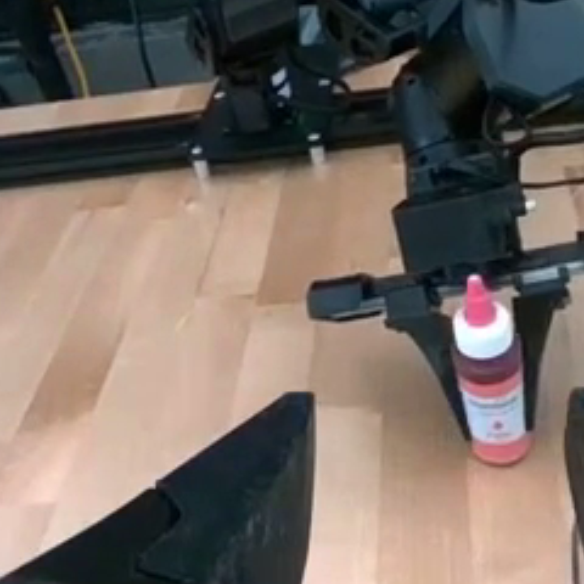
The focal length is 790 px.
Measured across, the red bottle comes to 0.031 m.
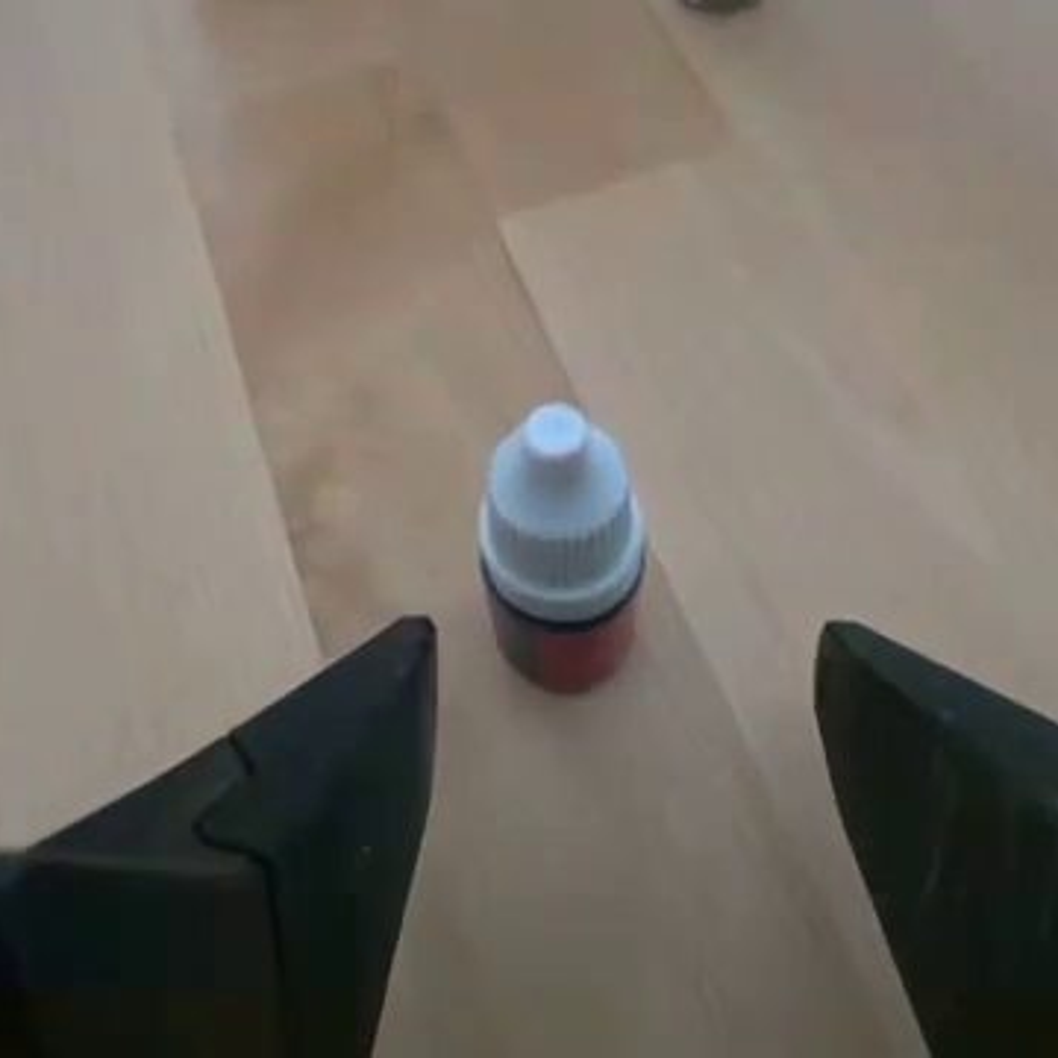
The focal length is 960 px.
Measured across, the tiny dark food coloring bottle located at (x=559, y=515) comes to 0.018 m.
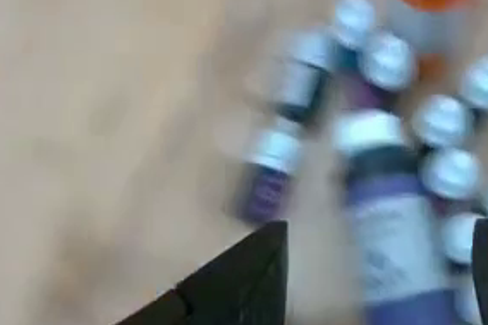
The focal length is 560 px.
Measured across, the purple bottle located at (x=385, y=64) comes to 0.021 m.
